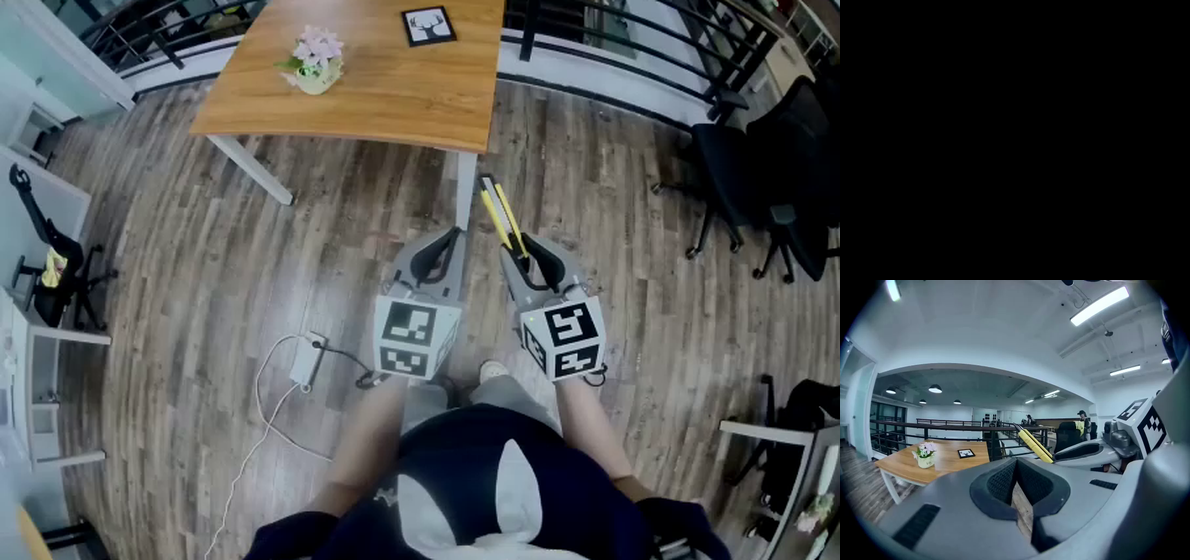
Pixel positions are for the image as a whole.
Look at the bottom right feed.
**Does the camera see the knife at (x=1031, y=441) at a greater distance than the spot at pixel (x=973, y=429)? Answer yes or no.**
no

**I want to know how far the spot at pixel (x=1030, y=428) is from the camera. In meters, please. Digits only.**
1.834

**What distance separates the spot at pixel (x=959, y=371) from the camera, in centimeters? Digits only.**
303.6

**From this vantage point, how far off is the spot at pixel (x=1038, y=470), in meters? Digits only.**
0.070

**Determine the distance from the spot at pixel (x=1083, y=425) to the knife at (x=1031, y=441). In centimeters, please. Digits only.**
223.2

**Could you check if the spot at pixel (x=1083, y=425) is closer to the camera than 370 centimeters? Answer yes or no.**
yes

